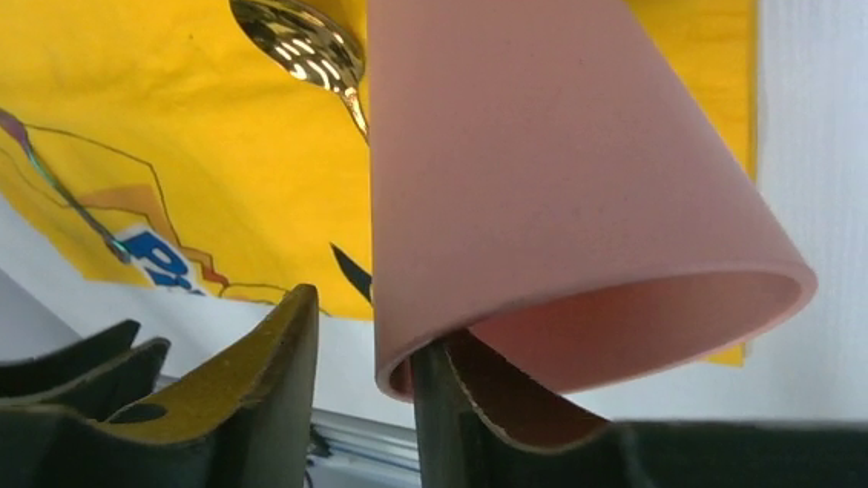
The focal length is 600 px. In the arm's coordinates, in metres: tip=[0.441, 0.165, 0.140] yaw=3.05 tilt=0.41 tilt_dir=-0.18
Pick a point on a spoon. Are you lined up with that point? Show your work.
Spoon: pixel (296, 36)
Spot straight below the gripper: (491, 44)
Gap right in the image ~ -0.069 m
Gap up in the image ~ -0.001 m
Image right, in the arm's axes = (cos(yaw), sin(yaw)) = (cos(3.05), sin(3.05)) = (-0.996, 0.091)
Image up, in the arm's axes = (-sin(yaw), cos(yaw)) = (-0.091, -0.996)
Move = gap right * image right + gap up * image up = -0.069 * (-0.996, 0.091) + (-0.001) * (-0.091, -0.996) = (0.069, -0.005) m
Target = tip + move = (0.441, 0.165) + (0.069, -0.005) = (0.510, 0.160) m
Distance to move = sqrt(0.069**2 + (-0.005)**2) = 0.069 m
Lined up (within 0.02 m)? 0.069 >= 0.02, so no
